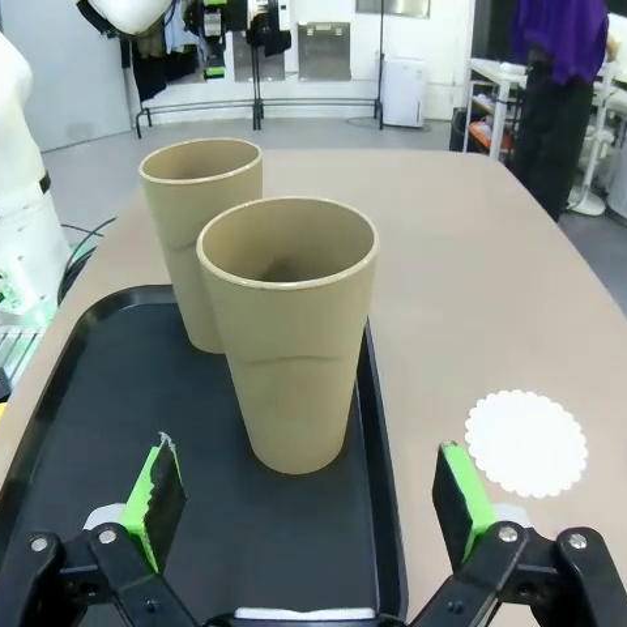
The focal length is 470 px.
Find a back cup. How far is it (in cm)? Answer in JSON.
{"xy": [182, 235], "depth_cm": 30.7}
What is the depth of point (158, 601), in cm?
7.4
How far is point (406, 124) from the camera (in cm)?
354.6
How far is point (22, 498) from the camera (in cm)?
27.5
